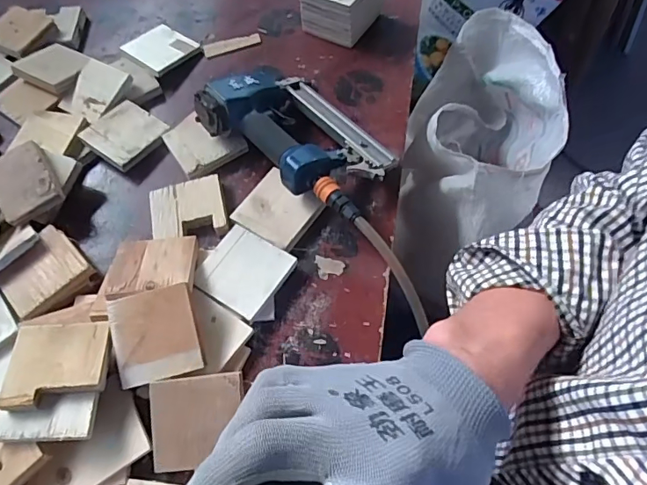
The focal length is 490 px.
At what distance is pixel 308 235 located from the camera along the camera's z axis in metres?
0.598

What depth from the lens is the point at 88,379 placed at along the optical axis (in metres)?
0.468

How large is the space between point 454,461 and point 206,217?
1.446ft

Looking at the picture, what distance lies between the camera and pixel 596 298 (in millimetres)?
312

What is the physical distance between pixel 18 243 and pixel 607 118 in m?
1.743

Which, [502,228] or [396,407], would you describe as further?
[502,228]

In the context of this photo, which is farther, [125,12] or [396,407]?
[125,12]

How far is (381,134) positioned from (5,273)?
487mm

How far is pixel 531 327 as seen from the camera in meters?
0.302

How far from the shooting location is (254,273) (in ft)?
1.826

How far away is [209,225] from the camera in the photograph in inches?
24.04

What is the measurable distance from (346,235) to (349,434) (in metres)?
0.381

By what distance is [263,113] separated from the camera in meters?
0.621

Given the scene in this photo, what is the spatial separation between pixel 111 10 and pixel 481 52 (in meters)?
0.621

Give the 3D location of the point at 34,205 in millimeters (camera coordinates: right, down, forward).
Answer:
(-346, -45, 586)

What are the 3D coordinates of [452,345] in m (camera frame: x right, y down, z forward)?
(0.076, 0.061, 0.291)

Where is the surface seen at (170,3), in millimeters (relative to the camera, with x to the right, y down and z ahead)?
(-260, -406, 830)

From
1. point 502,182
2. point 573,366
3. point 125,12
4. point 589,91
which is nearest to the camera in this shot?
point 573,366

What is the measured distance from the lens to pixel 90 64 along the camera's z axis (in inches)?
27.90

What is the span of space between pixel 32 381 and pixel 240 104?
37.5 cm

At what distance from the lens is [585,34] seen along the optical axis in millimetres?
1428

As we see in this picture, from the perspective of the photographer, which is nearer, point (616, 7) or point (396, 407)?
point (396, 407)

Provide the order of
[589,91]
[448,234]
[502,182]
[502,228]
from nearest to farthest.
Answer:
[502,182] < [502,228] < [448,234] < [589,91]
